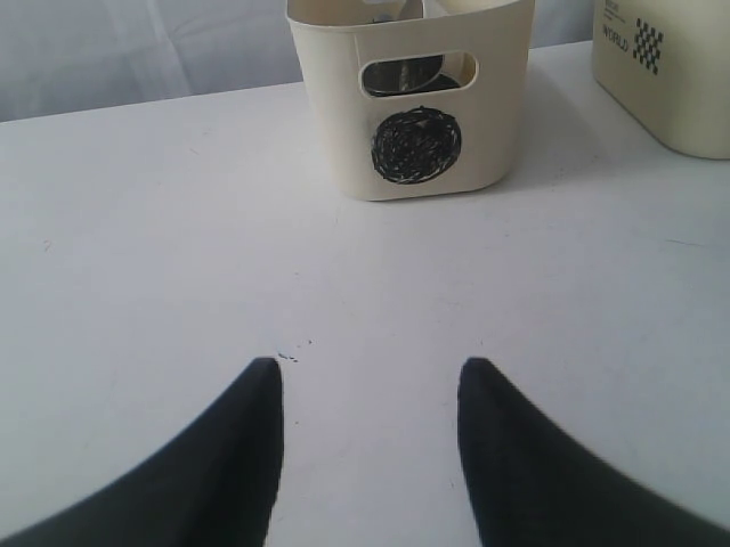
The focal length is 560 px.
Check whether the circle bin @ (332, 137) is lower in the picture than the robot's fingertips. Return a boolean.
false
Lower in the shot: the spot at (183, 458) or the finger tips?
the spot at (183, 458)
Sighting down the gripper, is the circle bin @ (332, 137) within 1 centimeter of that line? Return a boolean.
false
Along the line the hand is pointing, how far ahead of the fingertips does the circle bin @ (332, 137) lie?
295 millimeters
